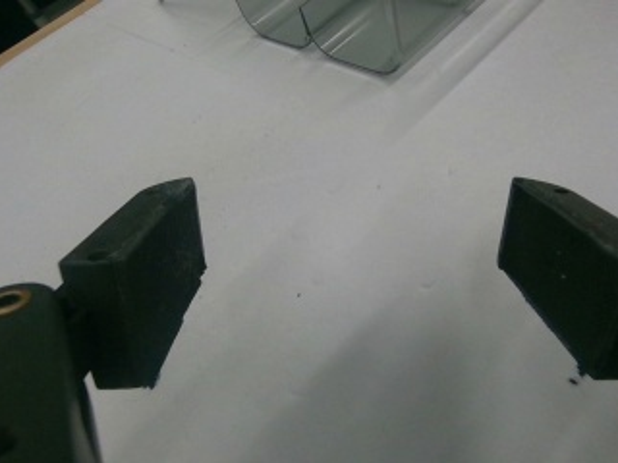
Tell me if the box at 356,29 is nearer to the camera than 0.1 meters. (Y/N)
N.
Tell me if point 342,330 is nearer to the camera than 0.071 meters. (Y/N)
N.
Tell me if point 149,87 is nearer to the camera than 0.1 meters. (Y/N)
N.
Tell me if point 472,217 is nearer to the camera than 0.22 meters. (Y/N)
Y.
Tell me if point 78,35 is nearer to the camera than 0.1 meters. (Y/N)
N.
